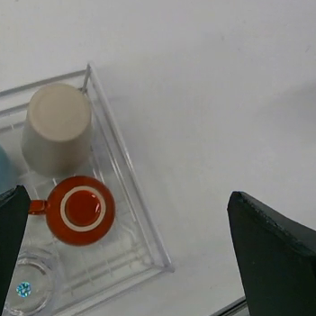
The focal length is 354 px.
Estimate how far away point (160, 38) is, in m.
0.597
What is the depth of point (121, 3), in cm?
59.4
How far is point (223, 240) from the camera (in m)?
0.536
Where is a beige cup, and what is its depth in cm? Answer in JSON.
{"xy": [57, 126], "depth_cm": 33.8}
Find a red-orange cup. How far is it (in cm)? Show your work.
Position in the image: (80, 210)
Opposite edges: (50, 230), (110, 191)
Size in the image = sqrt((110 - 50)^2 + (230 - 191)^2) = 72 px
True size: about 8.0 cm
Distance = focal length * true size / size in the image = 354 * 8.0 / 72 = 39.3 cm
